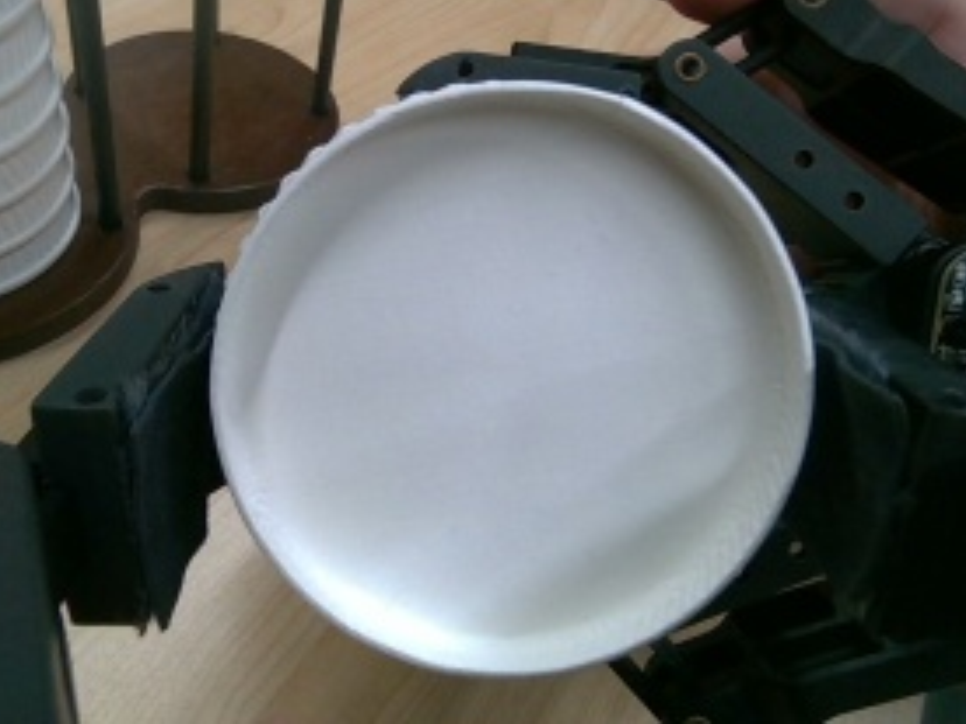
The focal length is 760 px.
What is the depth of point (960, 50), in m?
0.131
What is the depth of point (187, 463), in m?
0.083
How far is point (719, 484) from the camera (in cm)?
7.6
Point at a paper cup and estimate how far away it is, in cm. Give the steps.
Location: (516, 334)
Edges: (211, 379), (810, 379)
Size in pixels = 810 − 211 = 599 px
Physical size ≈ 5.9 cm
Distance = focal length × physical size / size in pixels = 760 × 5.9 / 599 = 7.5 cm
